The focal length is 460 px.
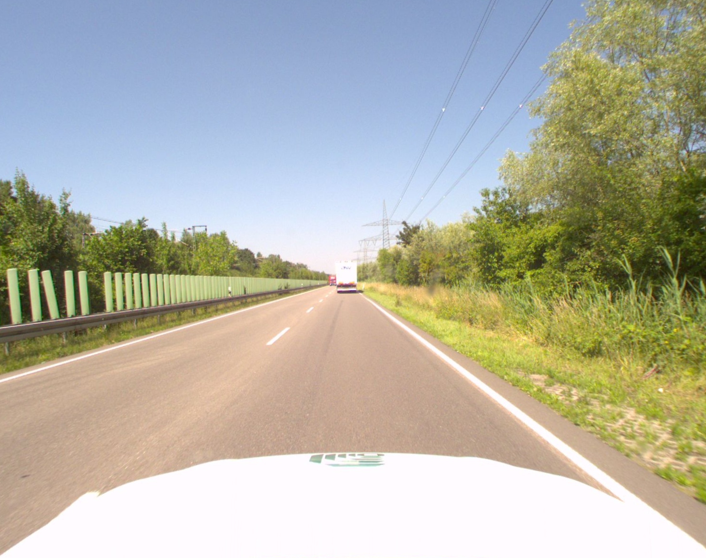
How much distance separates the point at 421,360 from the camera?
861 centimetres

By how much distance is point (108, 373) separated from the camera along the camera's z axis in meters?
7.98

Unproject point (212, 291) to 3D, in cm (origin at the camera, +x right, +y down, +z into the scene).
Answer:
(-767, 67, 2494)

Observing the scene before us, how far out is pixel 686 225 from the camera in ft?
33.1

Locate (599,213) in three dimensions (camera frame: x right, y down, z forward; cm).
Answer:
(646, -169, 1232)

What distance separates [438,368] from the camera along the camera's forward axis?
790 centimetres

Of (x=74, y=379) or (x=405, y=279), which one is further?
(x=405, y=279)

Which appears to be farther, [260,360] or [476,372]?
[260,360]

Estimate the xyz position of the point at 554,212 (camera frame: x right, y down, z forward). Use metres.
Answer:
(9.44, -3.11, 22.06)

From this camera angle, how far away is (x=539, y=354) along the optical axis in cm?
938

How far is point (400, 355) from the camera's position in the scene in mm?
9235

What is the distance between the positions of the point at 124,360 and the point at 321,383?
4911mm

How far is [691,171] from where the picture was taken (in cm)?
982

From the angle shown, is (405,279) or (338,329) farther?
(405,279)

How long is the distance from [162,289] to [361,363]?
40.1 ft

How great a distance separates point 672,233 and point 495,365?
18.9 ft

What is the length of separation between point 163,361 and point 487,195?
59.7ft

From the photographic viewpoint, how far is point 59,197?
15878 millimetres

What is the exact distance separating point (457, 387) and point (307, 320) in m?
11.9

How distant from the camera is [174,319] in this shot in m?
18.0

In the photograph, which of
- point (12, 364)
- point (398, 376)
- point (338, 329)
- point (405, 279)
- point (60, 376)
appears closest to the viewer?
point (398, 376)

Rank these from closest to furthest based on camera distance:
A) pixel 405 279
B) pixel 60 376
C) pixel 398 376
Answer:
pixel 398 376 < pixel 60 376 < pixel 405 279

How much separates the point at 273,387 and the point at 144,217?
689 inches
